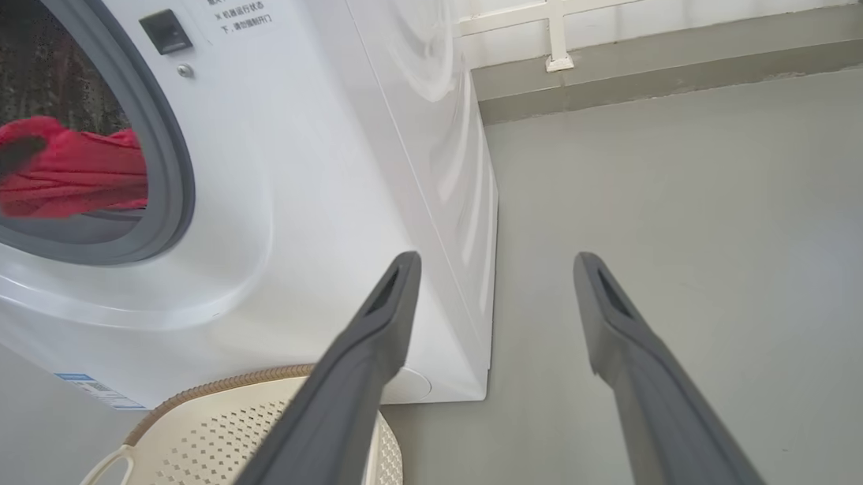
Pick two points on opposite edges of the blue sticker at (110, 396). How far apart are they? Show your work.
Physical size ≈ 11.2 cm
Edge pixels: (65, 373), (136, 410)
Size in the image = √((136 - 65)² + (410 - 373)²) = 80 px
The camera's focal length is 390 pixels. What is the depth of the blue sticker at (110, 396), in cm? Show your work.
Depth = focal length · physical size / size in the image = 390 · 11.2 / 80 = 54.6 cm
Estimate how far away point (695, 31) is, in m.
1.129
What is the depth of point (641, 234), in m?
0.672
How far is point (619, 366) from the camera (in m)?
0.079
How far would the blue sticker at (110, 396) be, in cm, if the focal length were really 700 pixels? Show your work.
Depth = focal length · physical size / size in the image = 700 · 11.2 / 80 = 98.0 cm
